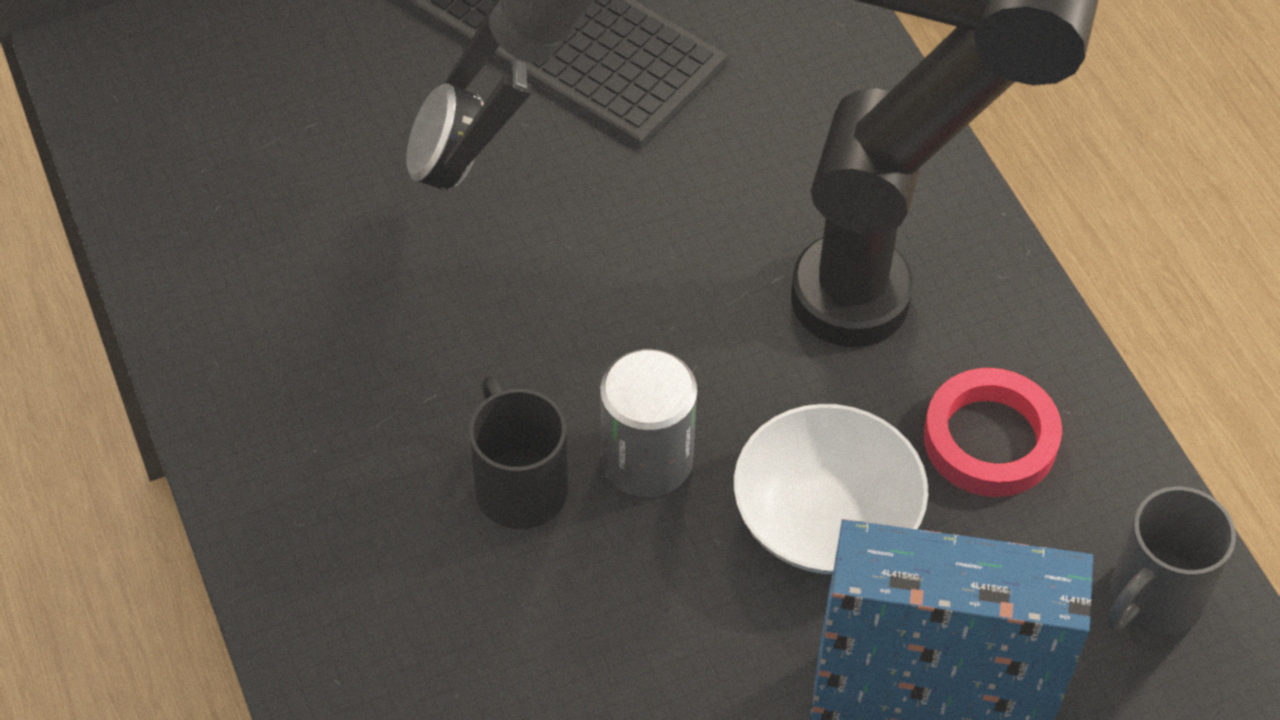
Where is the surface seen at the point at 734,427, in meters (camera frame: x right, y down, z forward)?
(0.077, 0.055, 1.801)

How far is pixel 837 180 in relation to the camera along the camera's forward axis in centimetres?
168.3

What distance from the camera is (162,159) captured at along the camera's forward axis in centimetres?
195.3

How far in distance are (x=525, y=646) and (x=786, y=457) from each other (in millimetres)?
263

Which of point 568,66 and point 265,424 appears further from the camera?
point 568,66

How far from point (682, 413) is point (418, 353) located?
10.77 inches

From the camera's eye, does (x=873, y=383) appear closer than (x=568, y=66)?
Yes

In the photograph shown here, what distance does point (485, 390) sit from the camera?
1.75 metres

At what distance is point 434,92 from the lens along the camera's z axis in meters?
1.84

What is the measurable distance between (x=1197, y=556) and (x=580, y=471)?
489 mm

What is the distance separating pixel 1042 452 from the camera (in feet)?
5.78

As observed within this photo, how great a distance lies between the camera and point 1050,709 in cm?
156.7

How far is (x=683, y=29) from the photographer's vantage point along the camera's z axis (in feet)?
6.65

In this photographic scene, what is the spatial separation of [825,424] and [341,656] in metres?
0.42

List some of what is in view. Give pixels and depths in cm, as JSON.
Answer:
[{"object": "can", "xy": [647, 423], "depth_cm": 167.3}]

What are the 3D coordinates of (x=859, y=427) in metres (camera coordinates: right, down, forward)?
(0.176, 0.054, 1.768)

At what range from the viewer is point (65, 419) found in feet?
9.00

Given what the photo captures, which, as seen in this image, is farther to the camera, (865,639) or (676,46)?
(676,46)
